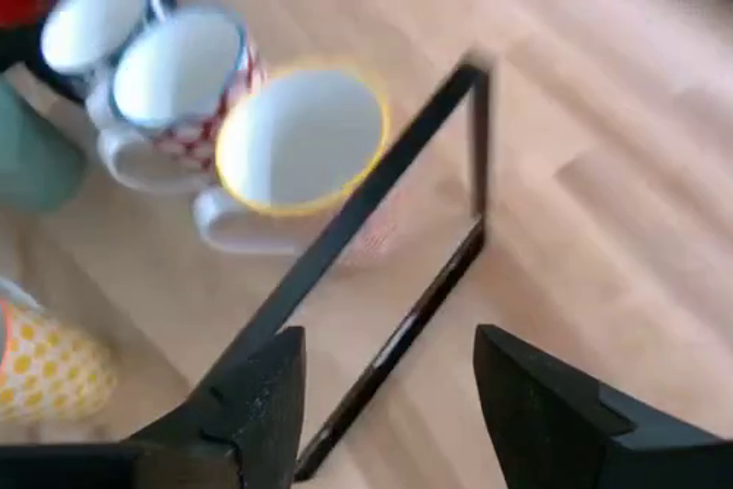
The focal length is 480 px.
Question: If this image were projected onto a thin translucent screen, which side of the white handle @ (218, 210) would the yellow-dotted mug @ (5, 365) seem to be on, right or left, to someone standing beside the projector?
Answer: Left.

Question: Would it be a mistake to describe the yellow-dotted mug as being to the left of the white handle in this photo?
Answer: No.

